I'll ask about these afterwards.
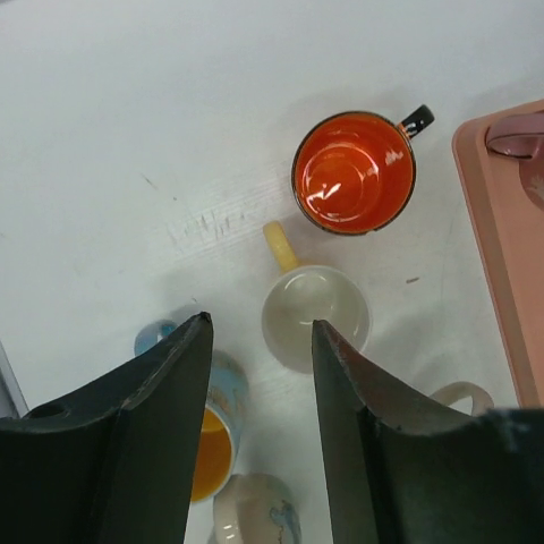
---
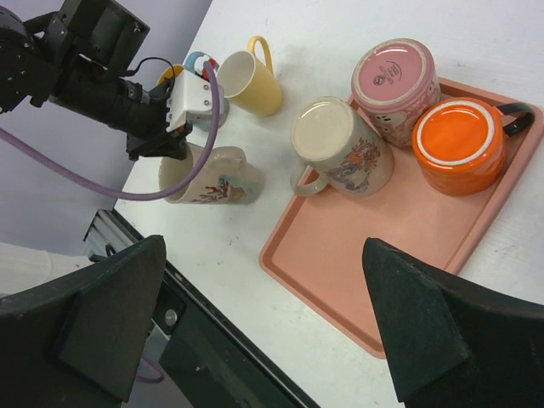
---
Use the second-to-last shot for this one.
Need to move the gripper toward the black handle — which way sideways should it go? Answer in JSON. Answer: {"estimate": "right"}
